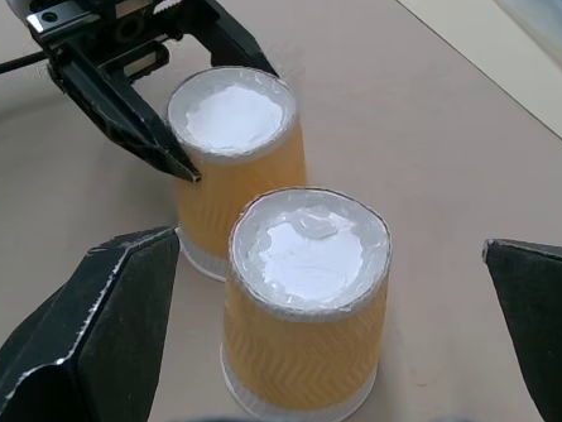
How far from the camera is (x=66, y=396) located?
59 mm

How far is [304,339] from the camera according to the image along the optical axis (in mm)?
171

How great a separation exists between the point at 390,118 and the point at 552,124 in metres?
0.11

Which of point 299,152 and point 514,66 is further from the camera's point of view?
point 514,66

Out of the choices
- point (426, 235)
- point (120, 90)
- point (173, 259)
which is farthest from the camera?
point (426, 235)

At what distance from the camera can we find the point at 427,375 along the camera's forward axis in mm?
226

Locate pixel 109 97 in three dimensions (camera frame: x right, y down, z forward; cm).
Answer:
(-7.3, -4.8, 21.6)

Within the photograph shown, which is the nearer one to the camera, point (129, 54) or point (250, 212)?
point (250, 212)

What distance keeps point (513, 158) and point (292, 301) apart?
22.1 centimetres

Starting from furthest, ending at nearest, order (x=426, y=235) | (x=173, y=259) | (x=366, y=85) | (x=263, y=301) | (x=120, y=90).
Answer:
(x=366, y=85), (x=426, y=235), (x=120, y=90), (x=263, y=301), (x=173, y=259)

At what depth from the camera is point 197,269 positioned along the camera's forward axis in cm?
25.3

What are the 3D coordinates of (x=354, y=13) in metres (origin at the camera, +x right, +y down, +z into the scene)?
(0.061, -0.165, 0.418)

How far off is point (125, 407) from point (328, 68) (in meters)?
0.33

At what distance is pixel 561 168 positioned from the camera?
0.31 metres

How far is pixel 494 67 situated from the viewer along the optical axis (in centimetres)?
37.3

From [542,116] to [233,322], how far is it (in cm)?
27.3

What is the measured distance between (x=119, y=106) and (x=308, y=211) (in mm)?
95

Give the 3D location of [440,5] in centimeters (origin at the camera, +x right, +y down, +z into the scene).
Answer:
(13.7, -17.7, 42.7)

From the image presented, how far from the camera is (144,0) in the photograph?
23.1 cm

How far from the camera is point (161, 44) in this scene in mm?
261

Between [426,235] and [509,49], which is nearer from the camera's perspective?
[426,235]

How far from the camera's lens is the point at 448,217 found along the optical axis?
284 mm

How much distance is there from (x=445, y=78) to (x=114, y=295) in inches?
13.72
